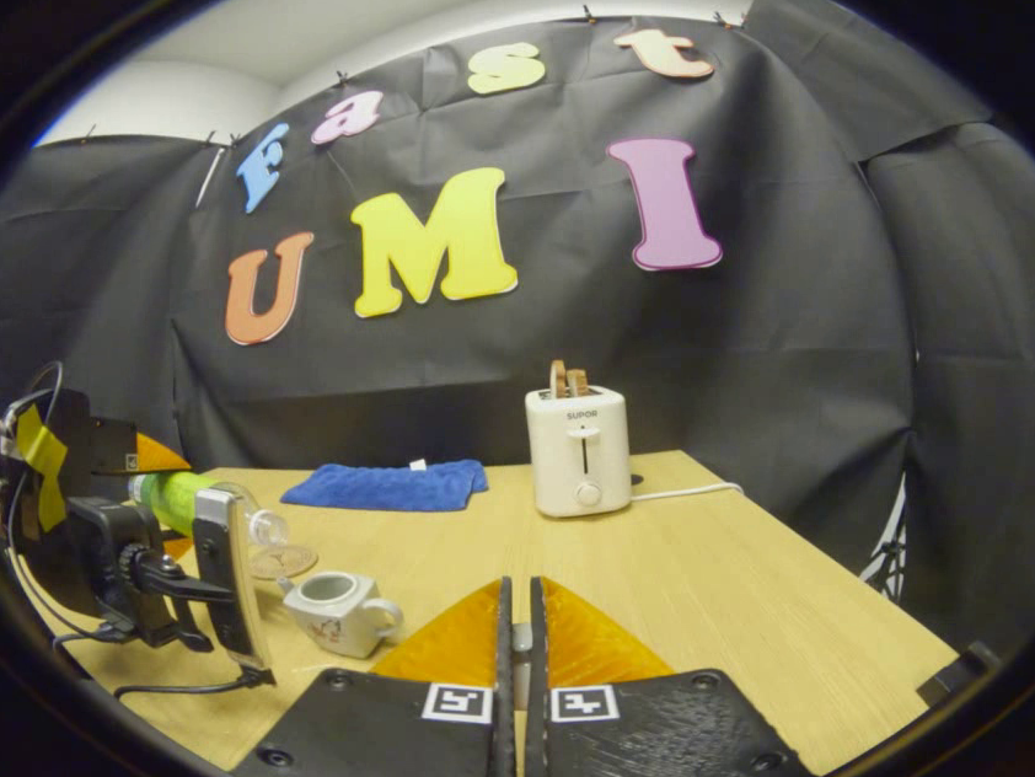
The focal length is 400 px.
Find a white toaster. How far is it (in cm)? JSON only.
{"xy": [579, 453], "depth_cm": 47.9}
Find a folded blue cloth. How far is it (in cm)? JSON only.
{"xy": [389, 487], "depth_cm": 65.1}
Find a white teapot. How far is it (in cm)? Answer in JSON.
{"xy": [333, 606], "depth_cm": 22.7}
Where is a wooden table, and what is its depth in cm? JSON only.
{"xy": [720, 594], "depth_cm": 27.8}
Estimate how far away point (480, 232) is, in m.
0.688
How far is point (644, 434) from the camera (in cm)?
72.9
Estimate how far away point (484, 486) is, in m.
0.653
